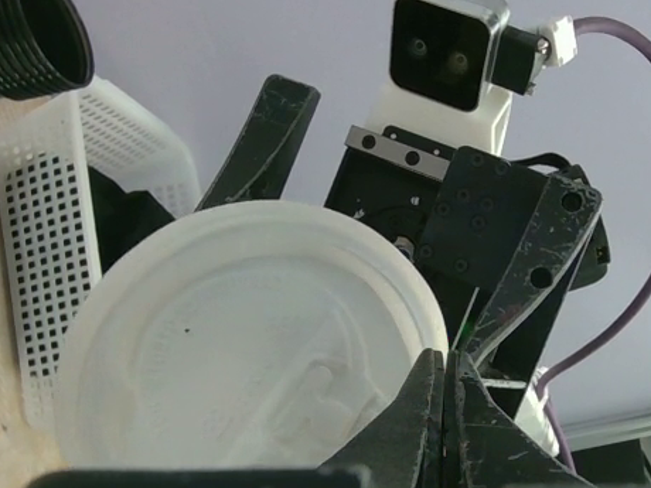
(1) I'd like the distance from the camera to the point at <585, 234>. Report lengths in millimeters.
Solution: about 207 mm
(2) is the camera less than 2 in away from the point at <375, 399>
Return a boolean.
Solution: false
